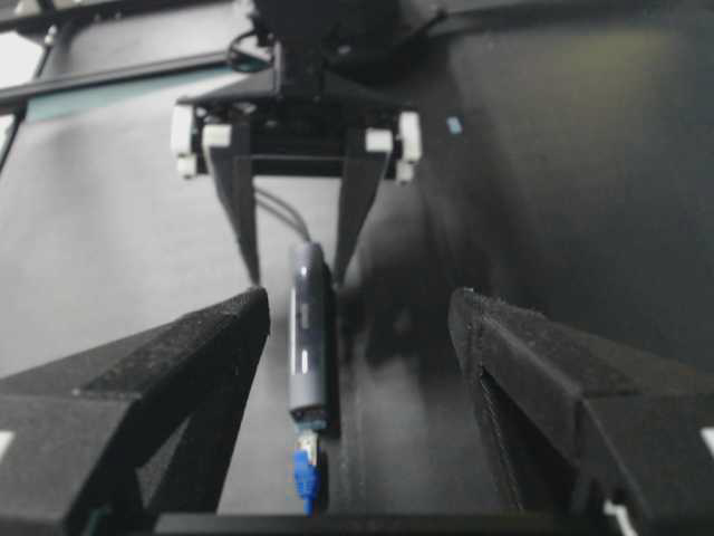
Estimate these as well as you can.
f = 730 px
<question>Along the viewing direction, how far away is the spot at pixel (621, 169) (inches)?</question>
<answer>~20.5 inches.</answer>
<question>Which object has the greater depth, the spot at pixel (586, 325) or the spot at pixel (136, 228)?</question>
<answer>The spot at pixel (136, 228).</answer>
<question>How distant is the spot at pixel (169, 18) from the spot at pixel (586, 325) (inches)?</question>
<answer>~21.2 inches.</answer>
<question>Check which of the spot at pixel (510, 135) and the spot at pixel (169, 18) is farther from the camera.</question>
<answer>The spot at pixel (169, 18).</answer>
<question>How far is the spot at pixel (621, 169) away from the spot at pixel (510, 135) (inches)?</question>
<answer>~3.5 inches.</answer>
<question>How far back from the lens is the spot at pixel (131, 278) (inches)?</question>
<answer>~20.2 inches.</answer>
